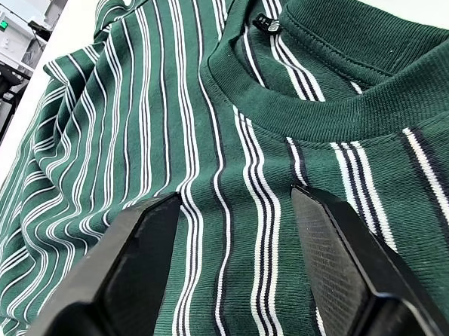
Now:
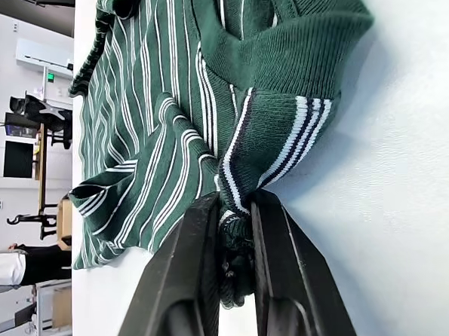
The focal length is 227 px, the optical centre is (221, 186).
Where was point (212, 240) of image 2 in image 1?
on the gripper
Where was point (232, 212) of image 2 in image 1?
moved
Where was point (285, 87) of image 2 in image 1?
moved
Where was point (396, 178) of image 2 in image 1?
out of view
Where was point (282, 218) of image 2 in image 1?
on the gripper
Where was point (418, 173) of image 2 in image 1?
out of view
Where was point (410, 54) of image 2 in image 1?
out of view
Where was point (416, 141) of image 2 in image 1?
out of view
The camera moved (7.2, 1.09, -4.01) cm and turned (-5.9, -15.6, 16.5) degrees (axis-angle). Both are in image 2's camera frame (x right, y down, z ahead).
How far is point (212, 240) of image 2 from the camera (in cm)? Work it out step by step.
Match in image 1: it moves with the camera, so can't triangulate
Depth ≈ 6.7 cm
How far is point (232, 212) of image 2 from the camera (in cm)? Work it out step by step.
Match in image 1: it moved, so can't triangulate
Depth ≈ 8.1 cm
